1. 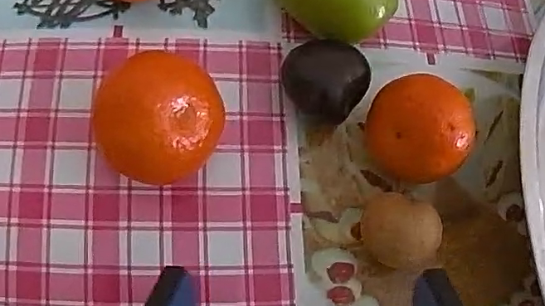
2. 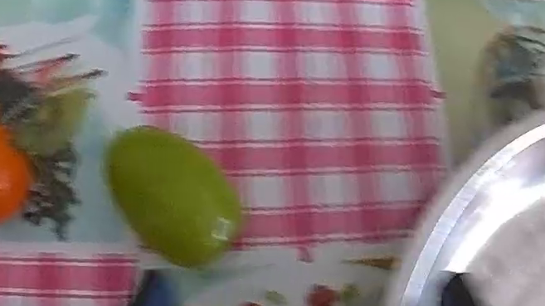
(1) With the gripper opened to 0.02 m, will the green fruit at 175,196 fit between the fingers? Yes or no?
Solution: No.
